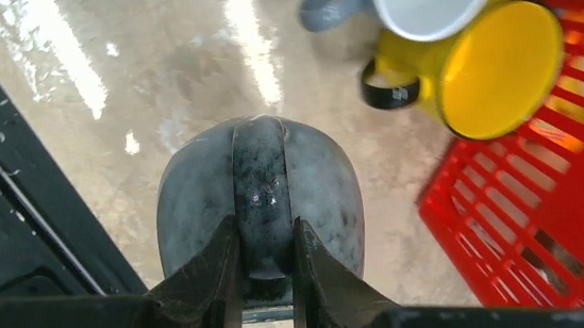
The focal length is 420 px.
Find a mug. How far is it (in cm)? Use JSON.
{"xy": [483, 79], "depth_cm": 30.0}
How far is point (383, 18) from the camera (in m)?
0.212
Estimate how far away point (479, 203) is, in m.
0.329
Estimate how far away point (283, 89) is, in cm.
31.1
